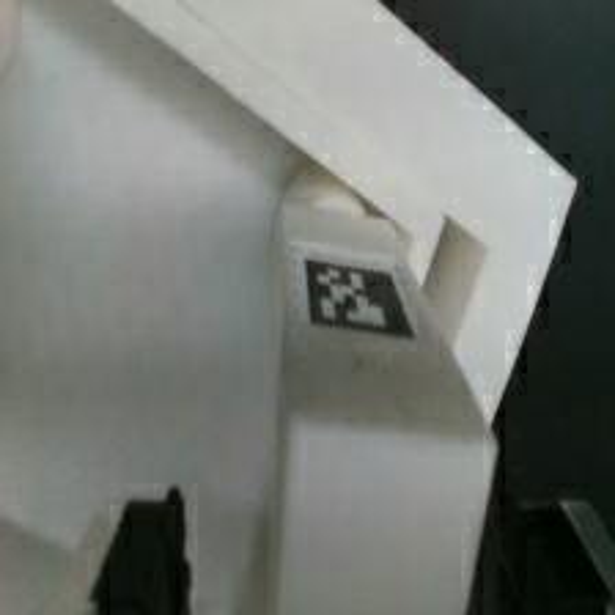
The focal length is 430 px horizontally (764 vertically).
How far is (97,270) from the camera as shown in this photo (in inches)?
5.83

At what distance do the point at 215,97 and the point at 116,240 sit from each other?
0.044 metres

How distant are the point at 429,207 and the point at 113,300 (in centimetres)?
10.7

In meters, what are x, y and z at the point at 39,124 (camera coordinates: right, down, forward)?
(-0.085, -0.031, 0.136)

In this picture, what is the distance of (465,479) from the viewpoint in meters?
0.065

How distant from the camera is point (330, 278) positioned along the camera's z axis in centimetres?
9.4

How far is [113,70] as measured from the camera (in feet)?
0.442

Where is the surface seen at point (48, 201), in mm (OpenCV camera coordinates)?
(-86, -18, 142)

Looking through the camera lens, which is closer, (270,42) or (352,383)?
(352,383)

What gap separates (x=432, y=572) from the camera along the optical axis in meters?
0.068

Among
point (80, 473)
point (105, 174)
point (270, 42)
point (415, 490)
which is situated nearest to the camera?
point (415, 490)

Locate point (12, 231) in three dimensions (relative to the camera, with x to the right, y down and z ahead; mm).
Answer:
(-98, -13, 142)

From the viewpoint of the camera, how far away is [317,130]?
0.117 m

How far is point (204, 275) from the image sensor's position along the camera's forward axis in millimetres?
152

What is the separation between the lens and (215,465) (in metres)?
0.169

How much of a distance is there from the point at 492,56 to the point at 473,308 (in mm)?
50

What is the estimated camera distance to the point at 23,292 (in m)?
0.147

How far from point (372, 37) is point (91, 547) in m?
0.090

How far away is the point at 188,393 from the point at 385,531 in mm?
111

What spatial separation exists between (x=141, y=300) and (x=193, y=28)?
2.58 inches

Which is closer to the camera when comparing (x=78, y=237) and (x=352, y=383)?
(x=352, y=383)

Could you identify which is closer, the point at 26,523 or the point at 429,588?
the point at 429,588

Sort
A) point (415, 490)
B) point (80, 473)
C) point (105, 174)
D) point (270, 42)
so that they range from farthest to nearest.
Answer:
1. point (80, 473)
2. point (105, 174)
3. point (270, 42)
4. point (415, 490)
